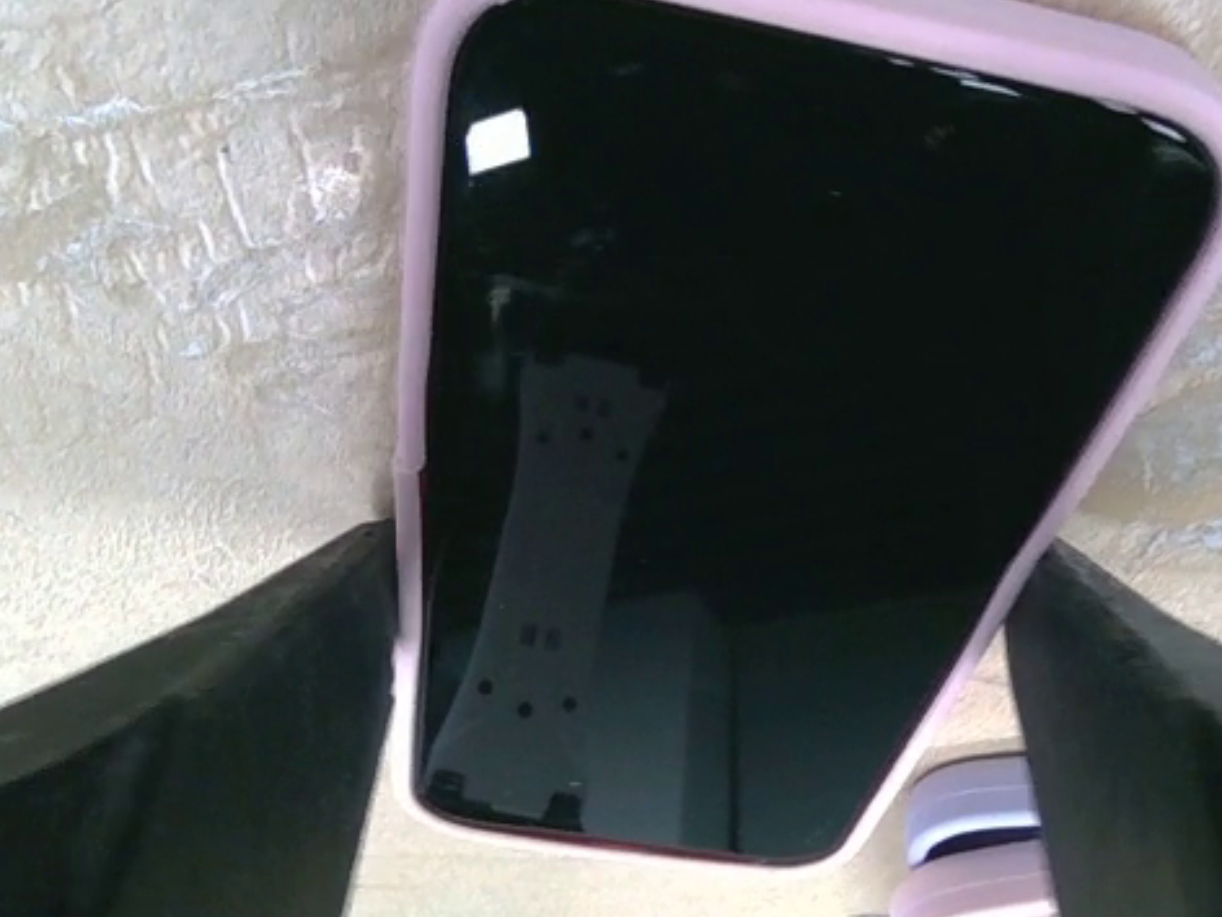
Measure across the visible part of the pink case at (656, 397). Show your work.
Real size: about 7.6 cm
Edge pixels: (403, 338), (1081, 497)
Apparent size = sqrt((1081 - 403)^2 + (497 - 338)^2) = 696 px
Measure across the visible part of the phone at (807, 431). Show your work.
Real size: about 7.5 cm
Edge pixels: (404, 338), (1080, 494)
Apparent size = sqrt((1080 - 404)^2 + (494 - 338)^2) = 694 px
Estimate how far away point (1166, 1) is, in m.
0.10
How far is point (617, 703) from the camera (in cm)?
15.1
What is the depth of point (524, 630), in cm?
14.1
